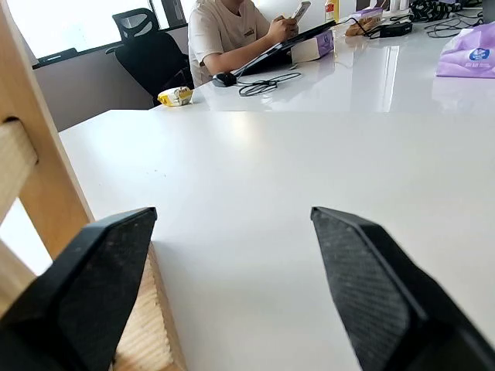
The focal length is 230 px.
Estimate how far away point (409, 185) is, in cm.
21.9
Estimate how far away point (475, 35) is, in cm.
35.7
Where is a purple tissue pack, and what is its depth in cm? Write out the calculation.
Pixel: (468, 56)
Endpoints: (465, 28), (465, 76)
Apparent span = 76 − 28 = 48 px
True span ≈ 8.0 cm
Depth = focal length × true span ÷ apparent span = 230 × 8.0 ÷ 48 = 38.3 cm
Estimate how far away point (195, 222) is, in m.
0.251
